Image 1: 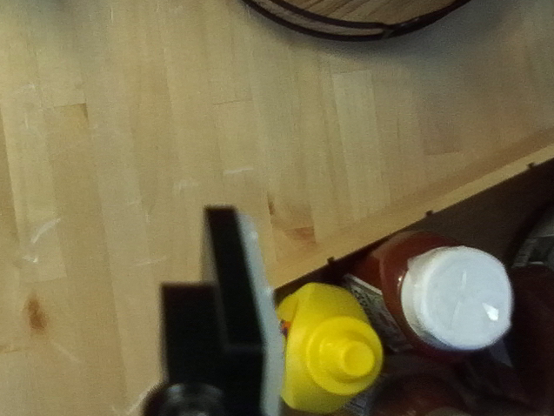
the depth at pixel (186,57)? 0.61 metres
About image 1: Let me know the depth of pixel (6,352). 0.57 metres
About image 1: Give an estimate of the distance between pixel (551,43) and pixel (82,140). 0.34 metres
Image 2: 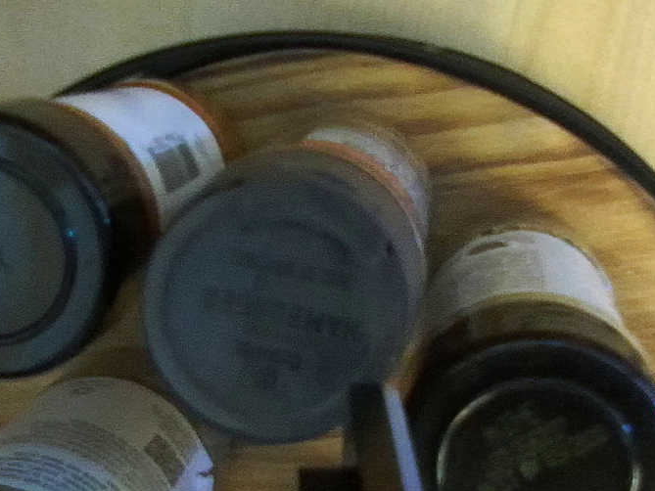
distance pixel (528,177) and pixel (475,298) 0.08 metres
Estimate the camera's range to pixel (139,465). 0.22 metres
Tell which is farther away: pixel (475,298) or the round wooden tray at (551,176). the round wooden tray at (551,176)
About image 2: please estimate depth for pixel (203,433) 0.26 metres
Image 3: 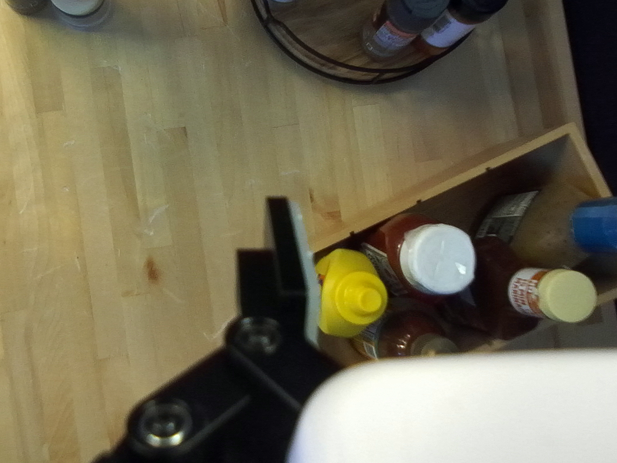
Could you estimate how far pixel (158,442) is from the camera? 0.10 metres
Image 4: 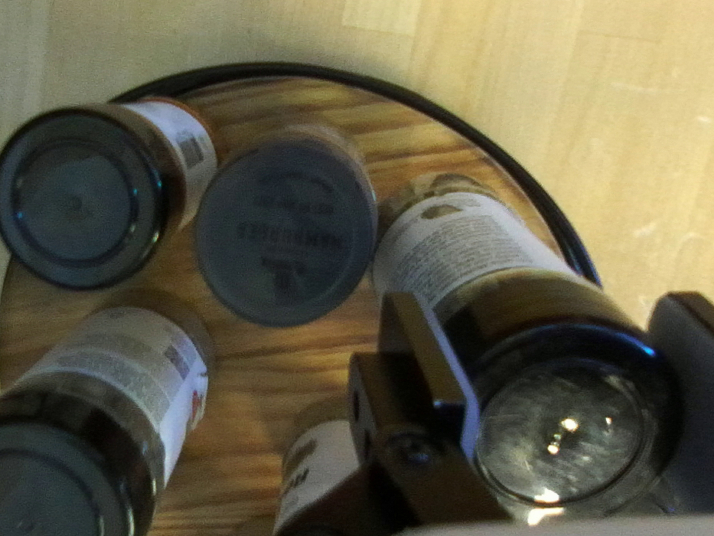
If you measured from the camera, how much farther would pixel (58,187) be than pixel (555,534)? 0.10 metres
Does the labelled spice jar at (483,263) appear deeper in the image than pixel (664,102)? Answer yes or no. no
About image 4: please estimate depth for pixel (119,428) 0.20 metres
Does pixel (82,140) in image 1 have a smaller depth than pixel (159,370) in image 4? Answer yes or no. no
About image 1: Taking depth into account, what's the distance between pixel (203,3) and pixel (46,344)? 0.25 metres
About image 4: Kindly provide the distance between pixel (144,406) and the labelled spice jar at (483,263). 0.10 metres
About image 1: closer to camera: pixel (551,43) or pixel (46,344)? pixel (46,344)
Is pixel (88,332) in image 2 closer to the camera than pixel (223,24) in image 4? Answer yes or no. yes
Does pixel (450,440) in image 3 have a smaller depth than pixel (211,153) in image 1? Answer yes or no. yes
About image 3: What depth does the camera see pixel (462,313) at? 0.54 metres
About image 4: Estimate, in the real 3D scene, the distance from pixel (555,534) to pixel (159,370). 0.18 metres
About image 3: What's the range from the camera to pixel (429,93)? 0.65 metres
